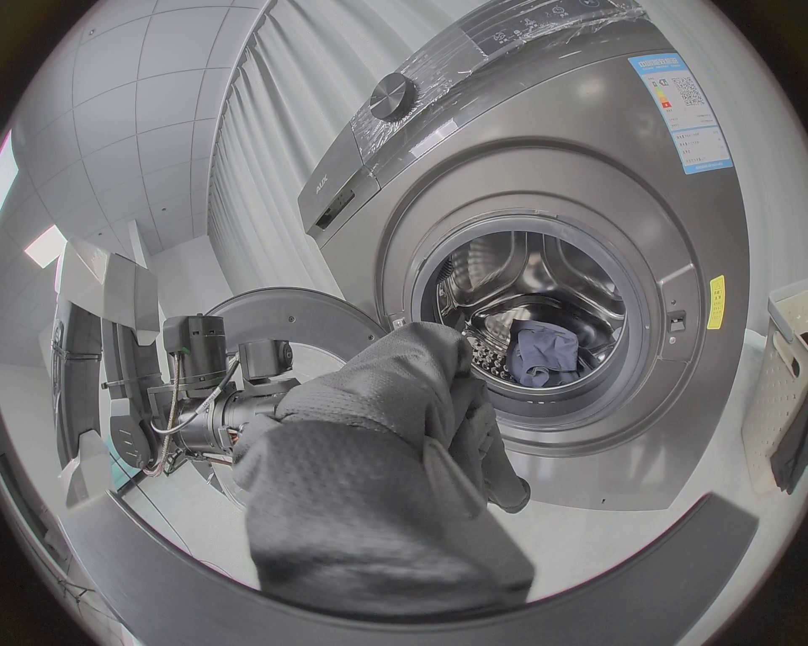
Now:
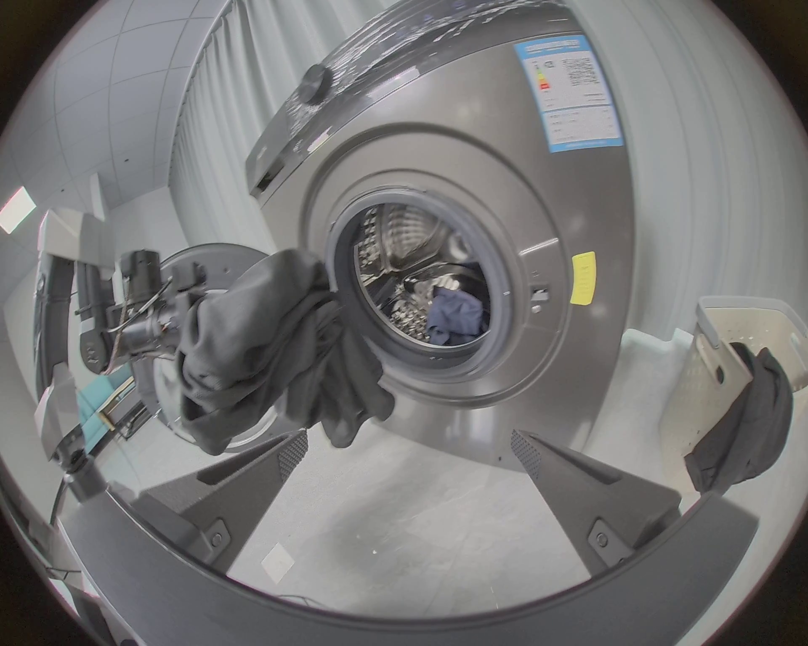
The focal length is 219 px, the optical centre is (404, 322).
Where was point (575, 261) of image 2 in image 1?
[711, 286]
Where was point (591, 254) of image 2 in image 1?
[722, 277]
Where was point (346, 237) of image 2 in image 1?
[435, 275]
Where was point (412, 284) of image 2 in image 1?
[482, 319]
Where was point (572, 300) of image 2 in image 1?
[708, 327]
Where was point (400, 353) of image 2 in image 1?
[498, 402]
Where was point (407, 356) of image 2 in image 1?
[504, 404]
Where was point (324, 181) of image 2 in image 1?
[410, 210]
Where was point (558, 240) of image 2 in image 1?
[694, 265]
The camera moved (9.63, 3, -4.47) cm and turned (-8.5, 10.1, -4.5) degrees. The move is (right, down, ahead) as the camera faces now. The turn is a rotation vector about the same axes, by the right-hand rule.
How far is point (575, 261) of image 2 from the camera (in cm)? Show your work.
Same point in image 1: (711, 286)
Lens distortion: too large to triangulate
Depth by eye ≈ 17.6 cm
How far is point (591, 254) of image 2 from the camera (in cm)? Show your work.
Same point in image 1: (722, 277)
Lens distortion: too large to triangulate
Depth by eye ≈ 16.3 cm
